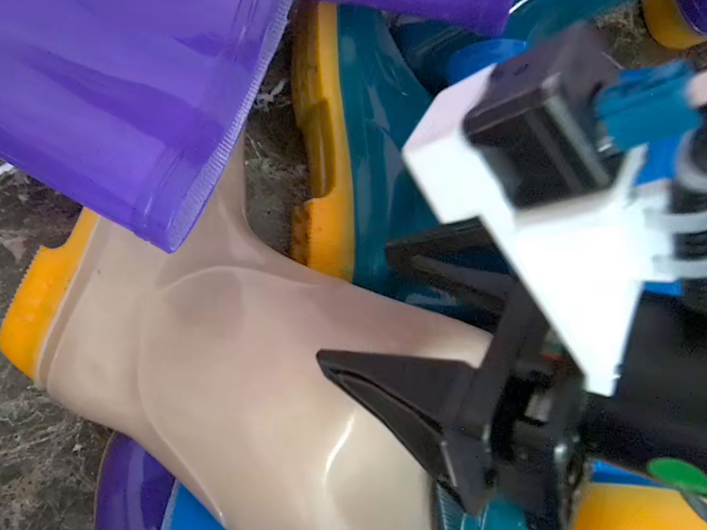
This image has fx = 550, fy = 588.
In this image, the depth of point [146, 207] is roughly 8.9 in.
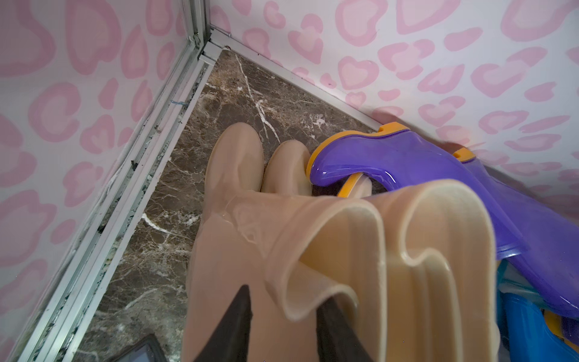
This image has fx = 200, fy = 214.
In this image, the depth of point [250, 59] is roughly 15.5 in.
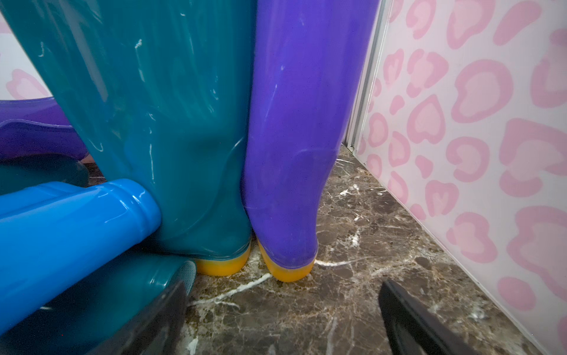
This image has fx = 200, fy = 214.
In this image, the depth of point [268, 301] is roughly 7.9 in.
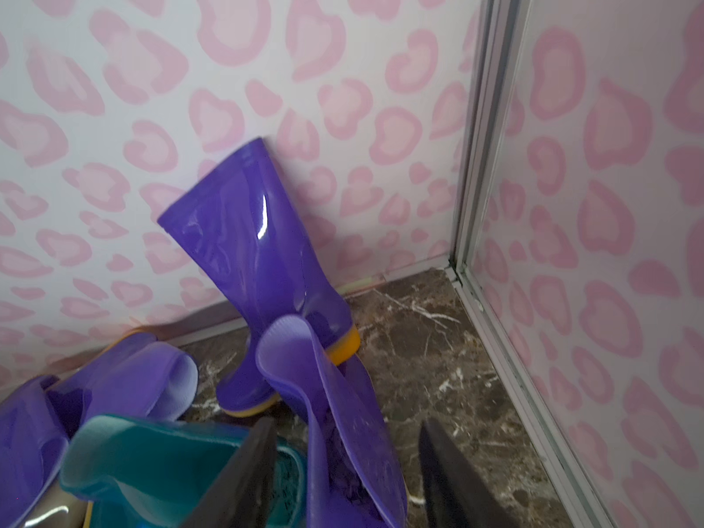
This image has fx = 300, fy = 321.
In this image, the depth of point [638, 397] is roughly 11.3 in.
